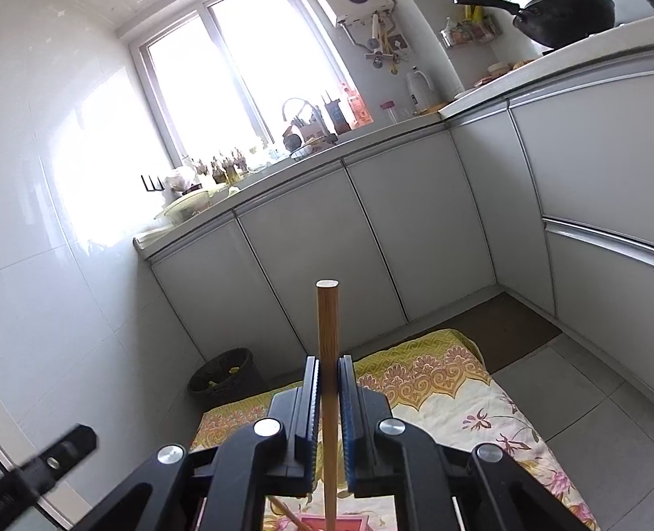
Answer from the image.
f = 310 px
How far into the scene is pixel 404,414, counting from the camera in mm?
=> 451 millimeters
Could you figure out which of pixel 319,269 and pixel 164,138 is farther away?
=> pixel 164,138
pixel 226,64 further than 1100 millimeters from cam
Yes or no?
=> yes
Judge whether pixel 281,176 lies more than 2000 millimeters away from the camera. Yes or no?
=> no
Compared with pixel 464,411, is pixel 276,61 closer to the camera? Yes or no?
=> no
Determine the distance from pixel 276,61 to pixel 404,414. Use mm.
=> 1819 millimeters
